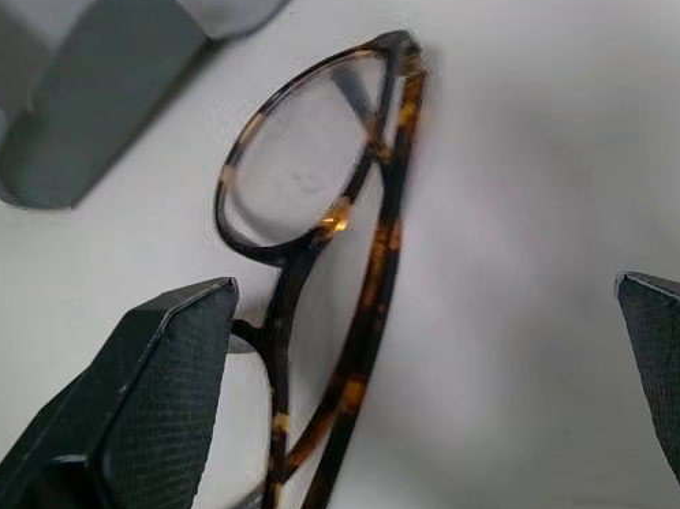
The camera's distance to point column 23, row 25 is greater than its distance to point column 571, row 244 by 5 centimeters.
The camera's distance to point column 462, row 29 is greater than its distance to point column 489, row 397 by 3 centimeters.
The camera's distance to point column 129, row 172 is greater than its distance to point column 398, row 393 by 3 centimeters.
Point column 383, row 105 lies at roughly 14 centimeters from the camera.
